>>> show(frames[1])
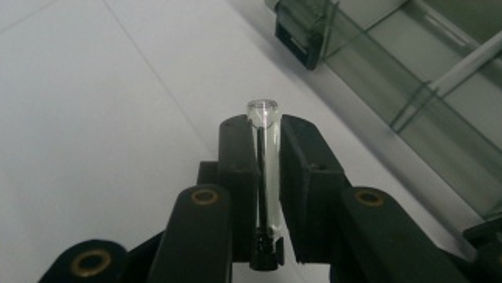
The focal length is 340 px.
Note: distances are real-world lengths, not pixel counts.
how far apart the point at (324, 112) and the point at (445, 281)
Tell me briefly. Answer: Somewhere around 114 mm.
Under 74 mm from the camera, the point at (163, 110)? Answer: no
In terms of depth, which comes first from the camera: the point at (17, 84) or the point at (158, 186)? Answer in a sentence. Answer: The point at (158, 186) is the nearer one.
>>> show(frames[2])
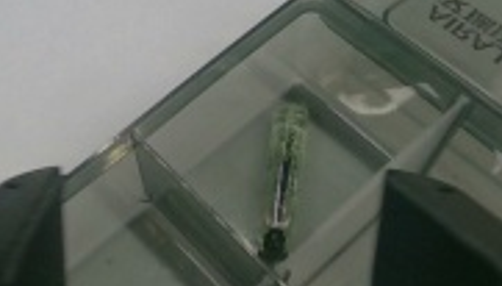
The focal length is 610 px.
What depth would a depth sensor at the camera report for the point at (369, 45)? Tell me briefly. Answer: Looks like 167 mm.
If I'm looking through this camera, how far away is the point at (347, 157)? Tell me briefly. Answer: About 188 mm from the camera.
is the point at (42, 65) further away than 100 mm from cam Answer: yes
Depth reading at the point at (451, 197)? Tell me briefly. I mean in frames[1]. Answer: About 143 mm.
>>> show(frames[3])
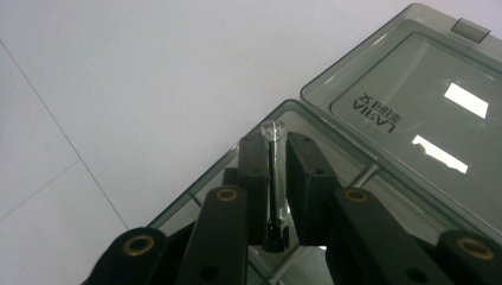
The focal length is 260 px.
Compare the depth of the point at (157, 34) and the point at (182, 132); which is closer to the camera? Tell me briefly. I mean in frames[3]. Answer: The point at (182, 132).
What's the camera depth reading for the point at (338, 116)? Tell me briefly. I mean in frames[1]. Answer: Approximately 158 mm.
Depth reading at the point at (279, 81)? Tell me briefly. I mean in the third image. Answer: 180 mm.
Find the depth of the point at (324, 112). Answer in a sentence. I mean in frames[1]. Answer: That's 160 mm.
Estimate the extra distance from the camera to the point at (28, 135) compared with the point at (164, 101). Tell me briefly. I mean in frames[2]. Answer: Just about 41 mm.
